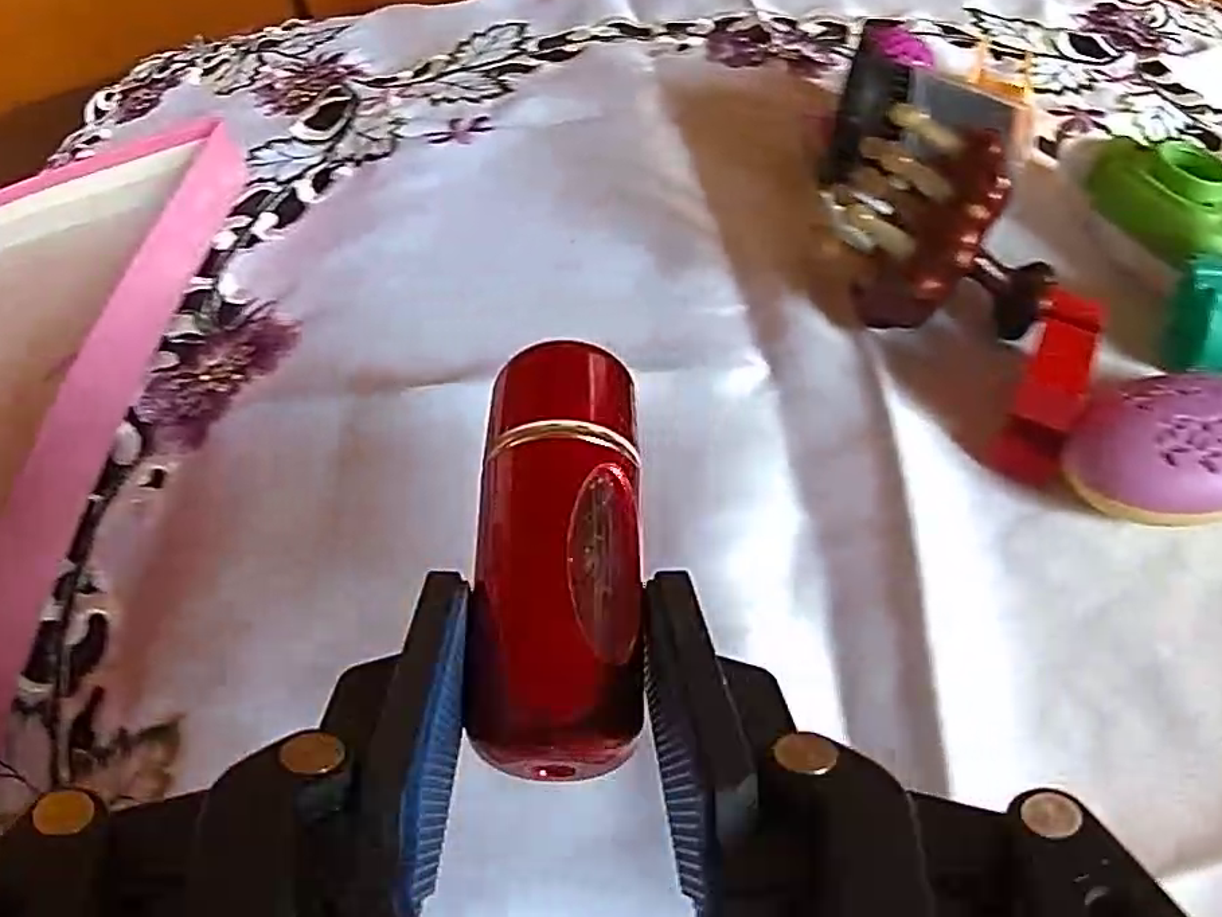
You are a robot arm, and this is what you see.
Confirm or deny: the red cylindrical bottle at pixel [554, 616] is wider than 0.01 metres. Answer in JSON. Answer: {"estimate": true}
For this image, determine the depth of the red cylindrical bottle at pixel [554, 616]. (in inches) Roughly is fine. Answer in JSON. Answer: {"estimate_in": 4}
